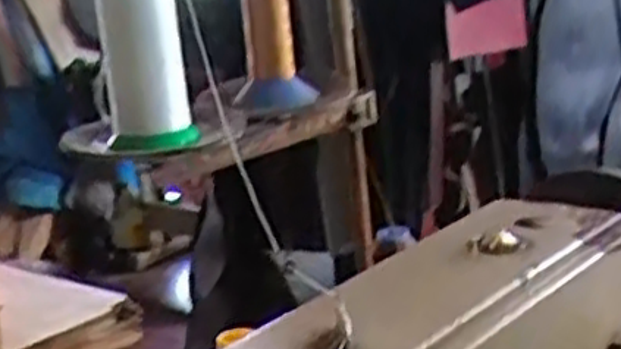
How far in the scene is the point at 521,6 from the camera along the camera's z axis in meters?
1.12

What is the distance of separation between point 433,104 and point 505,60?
12.8 centimetres

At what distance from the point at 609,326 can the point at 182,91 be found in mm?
323

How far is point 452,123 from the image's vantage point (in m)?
1.08

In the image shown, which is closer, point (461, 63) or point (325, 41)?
point (325, 41)

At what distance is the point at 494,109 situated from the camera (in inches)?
43.28

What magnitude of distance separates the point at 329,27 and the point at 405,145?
26.7cm

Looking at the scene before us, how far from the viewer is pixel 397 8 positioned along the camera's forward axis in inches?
40.36

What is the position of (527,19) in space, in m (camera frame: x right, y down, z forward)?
(0.263, -0.188, 1.125)

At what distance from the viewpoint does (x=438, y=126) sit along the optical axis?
1.06 m

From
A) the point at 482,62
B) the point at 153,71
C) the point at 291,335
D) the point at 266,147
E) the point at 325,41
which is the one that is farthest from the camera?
the point at 482,62

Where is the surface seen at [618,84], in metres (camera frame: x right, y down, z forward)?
(0.387, -0.113, 1.161)

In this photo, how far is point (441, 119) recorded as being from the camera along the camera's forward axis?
3.455ft

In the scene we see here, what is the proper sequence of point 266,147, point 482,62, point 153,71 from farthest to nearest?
point 482,62, point 266,147, point 153,71

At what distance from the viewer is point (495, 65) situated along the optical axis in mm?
1091

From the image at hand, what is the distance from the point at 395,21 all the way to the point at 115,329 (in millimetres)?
475

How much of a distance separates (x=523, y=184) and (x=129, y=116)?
0.61 metres

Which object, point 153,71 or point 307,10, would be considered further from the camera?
point 307,10

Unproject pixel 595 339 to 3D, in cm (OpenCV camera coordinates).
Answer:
(17.2, 10.0, 55.7)

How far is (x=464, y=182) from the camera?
3.623ft

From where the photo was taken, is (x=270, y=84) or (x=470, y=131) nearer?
(x=270, y=84)

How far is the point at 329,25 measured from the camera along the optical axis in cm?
84.3

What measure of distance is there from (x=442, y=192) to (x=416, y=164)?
0.152 feet
